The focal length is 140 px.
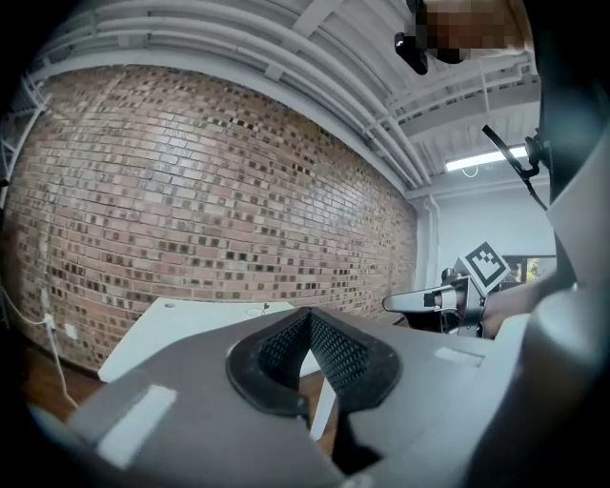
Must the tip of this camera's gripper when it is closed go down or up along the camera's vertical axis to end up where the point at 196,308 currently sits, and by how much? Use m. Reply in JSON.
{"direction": "down", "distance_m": 0.290}

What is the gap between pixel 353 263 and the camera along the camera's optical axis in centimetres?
139.4

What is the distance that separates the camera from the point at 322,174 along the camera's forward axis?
3.932 ft

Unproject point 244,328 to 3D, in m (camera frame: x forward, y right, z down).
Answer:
(0.077, -0.038, 0.054)

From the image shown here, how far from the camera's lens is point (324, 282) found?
1183 millimetres

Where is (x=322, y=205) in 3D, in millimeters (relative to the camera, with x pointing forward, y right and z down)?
(1188, 132, -305)

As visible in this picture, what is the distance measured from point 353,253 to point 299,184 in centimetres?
83.0

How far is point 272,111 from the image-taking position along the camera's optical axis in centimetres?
92.2

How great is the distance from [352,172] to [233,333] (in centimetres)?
168.2

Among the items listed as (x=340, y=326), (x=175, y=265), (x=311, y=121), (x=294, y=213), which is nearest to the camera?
(x=340, y=326)

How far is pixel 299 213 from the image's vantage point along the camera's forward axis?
106.0 centimetres

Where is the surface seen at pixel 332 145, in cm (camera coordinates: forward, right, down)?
(128.6, 25.4, -97.3)

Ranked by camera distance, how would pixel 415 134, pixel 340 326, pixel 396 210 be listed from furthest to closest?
pixel 396 210, pixel 415 134, pixel 340 326

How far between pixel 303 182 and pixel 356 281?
1097 mm

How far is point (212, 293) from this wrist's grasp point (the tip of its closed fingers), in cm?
85.8

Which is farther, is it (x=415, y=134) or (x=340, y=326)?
(x=415, y=134)

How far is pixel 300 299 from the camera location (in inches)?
41.35

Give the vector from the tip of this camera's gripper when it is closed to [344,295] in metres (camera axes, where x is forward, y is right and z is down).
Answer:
(1.212, 0.356, 0.476)

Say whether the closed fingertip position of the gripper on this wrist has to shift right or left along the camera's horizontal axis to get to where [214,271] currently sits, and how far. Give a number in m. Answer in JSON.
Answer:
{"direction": "left", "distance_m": 0.534}

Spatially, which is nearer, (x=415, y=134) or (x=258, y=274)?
(x=258, y=274)

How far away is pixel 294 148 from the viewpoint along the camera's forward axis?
1044 millimetres

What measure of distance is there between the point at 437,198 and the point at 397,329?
10.618ft

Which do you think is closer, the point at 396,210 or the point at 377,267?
the point at 377,267

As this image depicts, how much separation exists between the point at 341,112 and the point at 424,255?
121.19 inches

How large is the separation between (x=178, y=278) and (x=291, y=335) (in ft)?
2.893

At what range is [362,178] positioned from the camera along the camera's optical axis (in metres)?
1.546

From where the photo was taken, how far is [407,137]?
1355 mm
